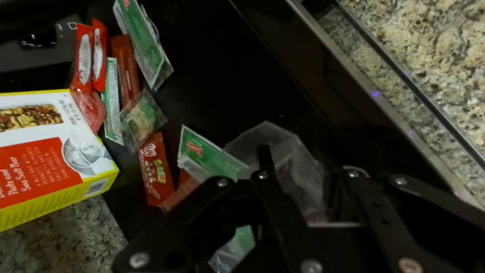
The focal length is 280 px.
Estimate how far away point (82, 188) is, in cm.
31.7
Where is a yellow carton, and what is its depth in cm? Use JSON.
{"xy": [41, 147], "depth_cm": 30.1}
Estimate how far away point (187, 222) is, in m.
0.094
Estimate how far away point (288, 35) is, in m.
0.183
